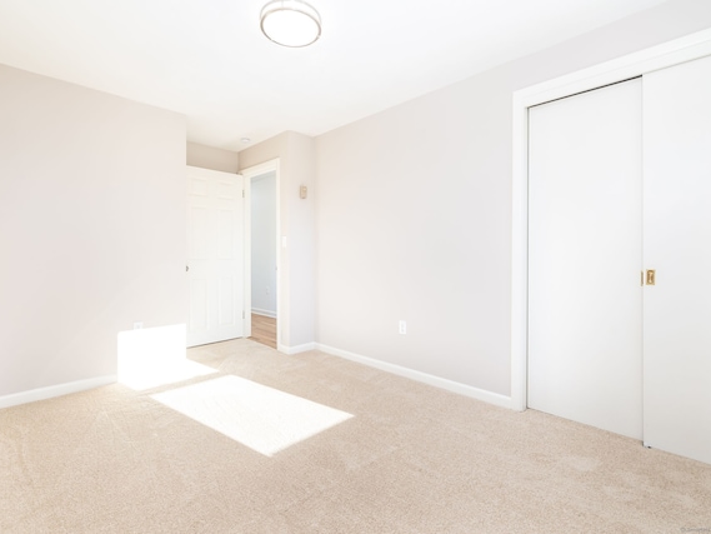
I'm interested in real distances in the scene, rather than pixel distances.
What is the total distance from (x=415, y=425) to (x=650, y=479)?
1223mm

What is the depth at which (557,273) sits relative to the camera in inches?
100

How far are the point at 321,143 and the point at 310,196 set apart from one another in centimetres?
64

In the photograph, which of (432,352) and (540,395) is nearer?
(540,395)

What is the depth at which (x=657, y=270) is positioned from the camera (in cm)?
211

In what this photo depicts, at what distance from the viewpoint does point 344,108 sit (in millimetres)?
3475

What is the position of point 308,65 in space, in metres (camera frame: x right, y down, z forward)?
(-0.36, -1.52, 2.68)

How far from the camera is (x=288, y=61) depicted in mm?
2624

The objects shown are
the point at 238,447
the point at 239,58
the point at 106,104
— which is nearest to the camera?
the point at 238,447

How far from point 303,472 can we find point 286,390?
1.17 metres

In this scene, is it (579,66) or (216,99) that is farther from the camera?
(216,99)

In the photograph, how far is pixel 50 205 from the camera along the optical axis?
2.81 meters

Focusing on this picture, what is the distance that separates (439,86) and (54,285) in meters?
3.60

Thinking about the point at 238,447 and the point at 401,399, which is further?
the point at 401,399

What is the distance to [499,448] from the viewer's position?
6.97 feet

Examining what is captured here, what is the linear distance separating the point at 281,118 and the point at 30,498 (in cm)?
343

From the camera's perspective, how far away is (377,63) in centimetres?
267

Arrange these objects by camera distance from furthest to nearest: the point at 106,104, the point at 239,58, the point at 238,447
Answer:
the point at 106,104
the point at 239,58
the point at 238,447

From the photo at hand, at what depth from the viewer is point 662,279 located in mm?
2095

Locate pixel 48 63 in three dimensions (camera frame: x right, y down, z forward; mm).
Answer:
(-2296, -1519, 2586)

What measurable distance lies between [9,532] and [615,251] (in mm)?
3394

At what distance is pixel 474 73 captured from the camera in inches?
111

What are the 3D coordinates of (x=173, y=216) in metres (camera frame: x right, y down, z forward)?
(-1.84, -0.50, 3.52)
